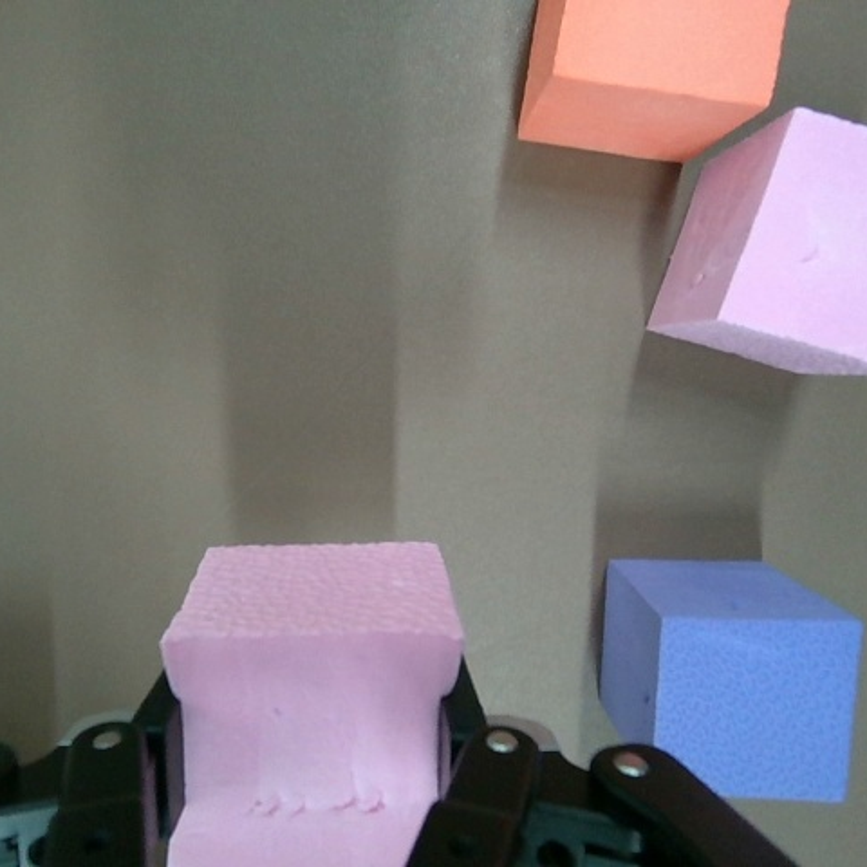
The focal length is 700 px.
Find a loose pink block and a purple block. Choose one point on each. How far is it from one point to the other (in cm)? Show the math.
Loose pink block: pixel (801, 244), depth ≈ 19.9 cm
Purple block: pixel (728, 678), depth ≈ 21.7 cm
Offset in the image plane ≈ 13.1 cm
Depth offset = 21.7 - 19.9 = 1.8 cm
Total distance = √(offset in the image plane² + depth offset²) = √(13.1² + 1.8²) = 13.2 cm
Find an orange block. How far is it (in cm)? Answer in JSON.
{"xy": [654, 74], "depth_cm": 19.5}
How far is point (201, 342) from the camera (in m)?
0.271
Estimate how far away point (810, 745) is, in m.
0.218
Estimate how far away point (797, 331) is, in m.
0.202
